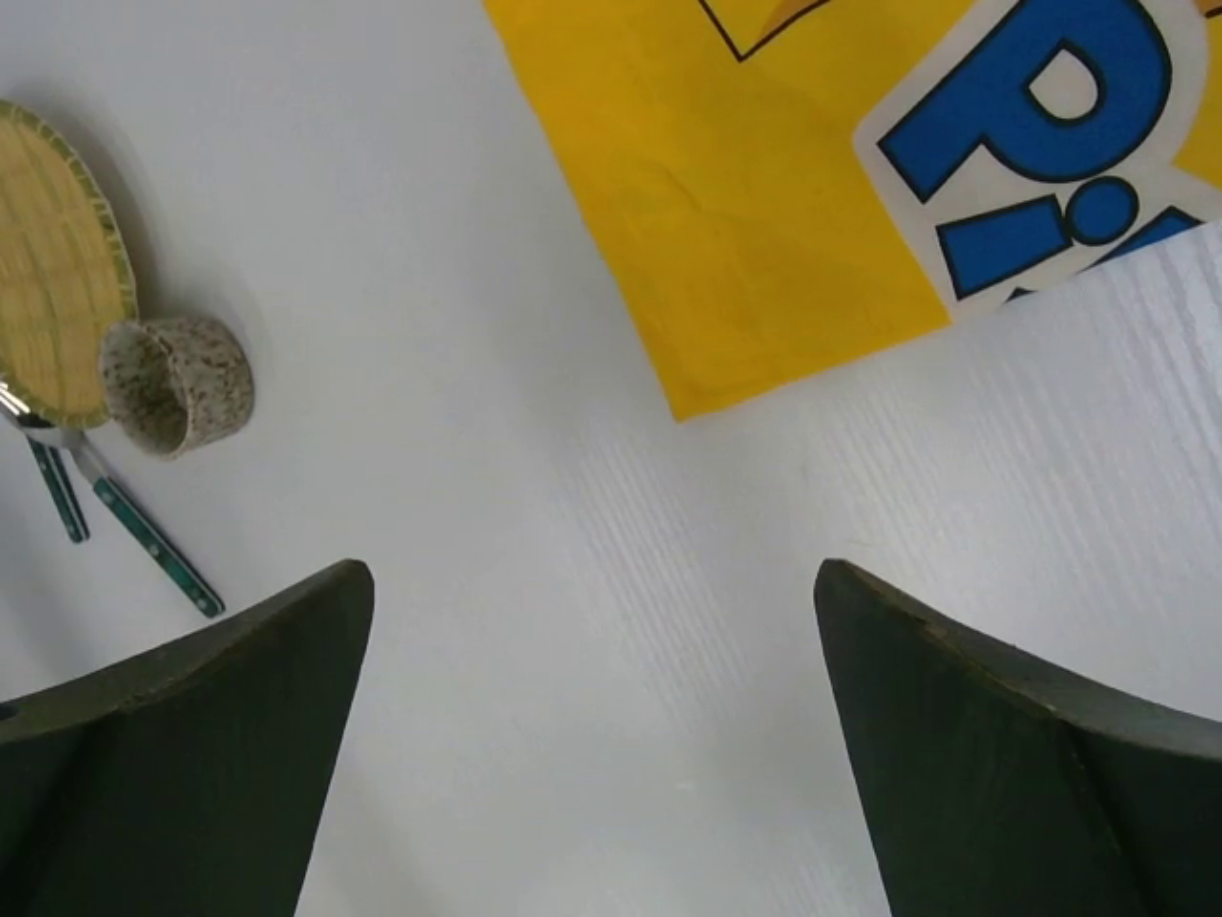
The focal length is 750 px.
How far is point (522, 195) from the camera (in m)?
0.282
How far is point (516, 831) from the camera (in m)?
0.400
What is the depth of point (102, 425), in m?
0.430
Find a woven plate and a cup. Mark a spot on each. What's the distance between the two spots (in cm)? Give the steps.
Woven plate: at (65, 272), depth: about 42.1 cm
Cup: at (176, 373), depth: about 35.5 cm
Difference across the image: about 12.2 cm
Depth difference = 42.1 - 35.5 = 6.6 cm
Total distance = sqrt(difference across the image^2 + depth difference^2) = sqrt(12.2^2 + 6.6^2) = 13.9 cm
